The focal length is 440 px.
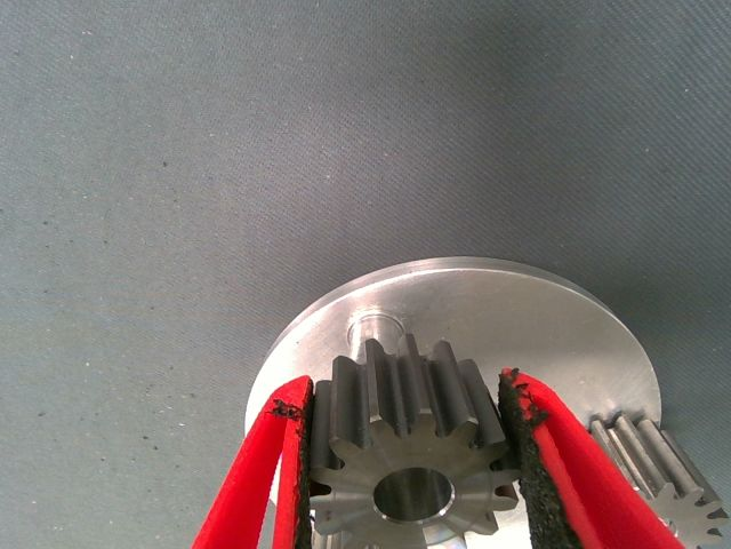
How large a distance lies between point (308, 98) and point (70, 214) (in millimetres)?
70

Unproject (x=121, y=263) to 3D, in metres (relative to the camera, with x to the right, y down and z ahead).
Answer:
(-0.068, -0.001, 0.119)

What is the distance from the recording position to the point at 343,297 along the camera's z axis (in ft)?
0.40

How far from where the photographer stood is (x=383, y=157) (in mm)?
108

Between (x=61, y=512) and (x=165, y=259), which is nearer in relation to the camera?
(x=165, y=259)

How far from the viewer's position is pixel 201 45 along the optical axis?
9.8 centimetres

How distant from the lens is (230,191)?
111 millimetres

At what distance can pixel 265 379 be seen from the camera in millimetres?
133

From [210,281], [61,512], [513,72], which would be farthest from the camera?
[61,512]

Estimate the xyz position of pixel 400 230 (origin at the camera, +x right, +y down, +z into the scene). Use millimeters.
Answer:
(7, -10, 116)

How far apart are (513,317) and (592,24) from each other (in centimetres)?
7.4

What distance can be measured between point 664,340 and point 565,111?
0.08 metres

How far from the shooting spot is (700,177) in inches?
4.39

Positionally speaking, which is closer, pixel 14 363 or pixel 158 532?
pixel 14 363

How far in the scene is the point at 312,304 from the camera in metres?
0.13

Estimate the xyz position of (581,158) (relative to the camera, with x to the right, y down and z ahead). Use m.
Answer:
(0.052, -0.027, 0.108)

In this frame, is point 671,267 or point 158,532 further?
point 158,532

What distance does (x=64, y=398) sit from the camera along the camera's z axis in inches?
5.57

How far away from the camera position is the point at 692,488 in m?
0.12

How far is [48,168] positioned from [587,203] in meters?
0.14

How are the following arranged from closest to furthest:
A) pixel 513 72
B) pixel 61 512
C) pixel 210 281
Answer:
pixel 513 72 < pixel 210 281 < pixel 61 512

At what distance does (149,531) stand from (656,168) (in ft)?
0.70

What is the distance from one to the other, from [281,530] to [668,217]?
0.385ft
